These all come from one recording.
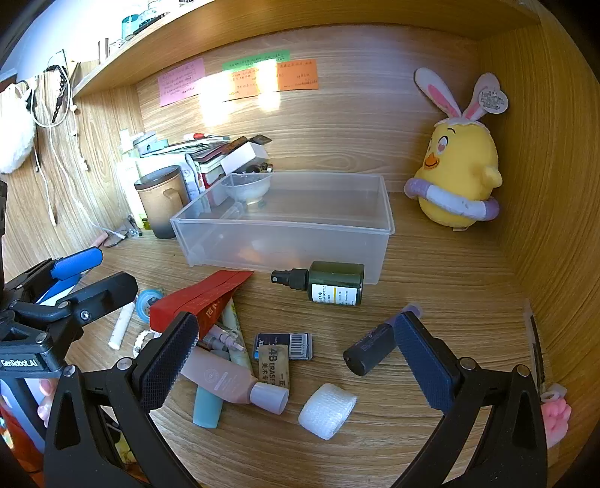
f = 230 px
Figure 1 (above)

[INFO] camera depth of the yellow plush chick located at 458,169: 242 mm
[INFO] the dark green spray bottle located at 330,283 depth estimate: 209 mm
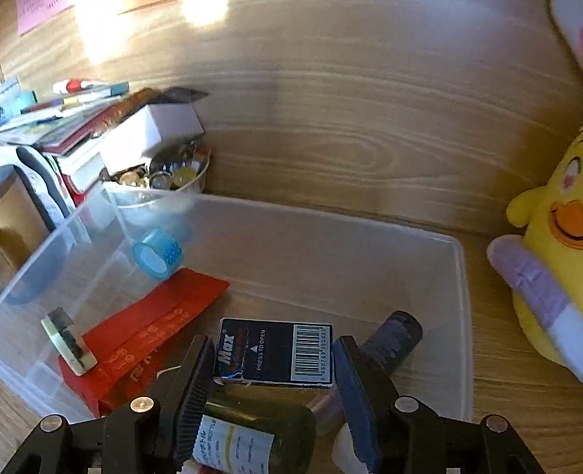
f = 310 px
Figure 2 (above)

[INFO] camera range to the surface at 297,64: 232 mm
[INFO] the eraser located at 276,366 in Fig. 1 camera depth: 165 mm
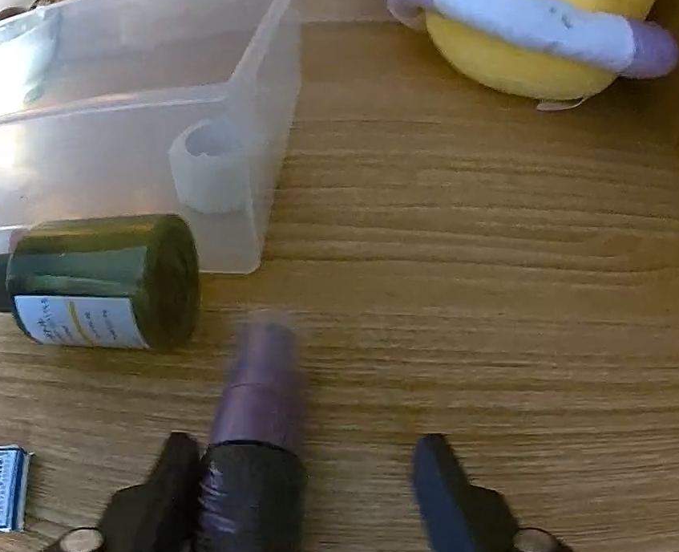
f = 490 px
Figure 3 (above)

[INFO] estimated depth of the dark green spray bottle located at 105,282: 124 mm
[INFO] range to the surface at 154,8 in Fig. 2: 214 mm
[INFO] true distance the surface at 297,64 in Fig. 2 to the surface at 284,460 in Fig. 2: 266 mm
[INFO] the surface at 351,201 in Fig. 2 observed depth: 302 mm
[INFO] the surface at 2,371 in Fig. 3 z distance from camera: 145 mm
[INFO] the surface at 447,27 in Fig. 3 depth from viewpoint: 222 mm
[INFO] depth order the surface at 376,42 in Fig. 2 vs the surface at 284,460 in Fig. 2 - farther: the surface at 376,42 in Fig. 2
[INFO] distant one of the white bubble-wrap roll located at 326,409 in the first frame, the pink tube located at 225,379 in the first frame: the pink tube
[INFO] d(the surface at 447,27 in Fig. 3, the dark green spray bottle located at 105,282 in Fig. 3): 199 mm
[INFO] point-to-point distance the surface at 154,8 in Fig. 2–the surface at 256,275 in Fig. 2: 263 mm
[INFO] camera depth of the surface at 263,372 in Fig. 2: 104 mm
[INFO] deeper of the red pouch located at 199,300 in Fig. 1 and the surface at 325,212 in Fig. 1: the surface at 325,212 in Fig. 1
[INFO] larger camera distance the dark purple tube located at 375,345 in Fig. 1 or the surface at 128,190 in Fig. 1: the surface at 128,190 in Fig. 1
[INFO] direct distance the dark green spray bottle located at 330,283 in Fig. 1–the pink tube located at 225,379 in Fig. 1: 124 mm
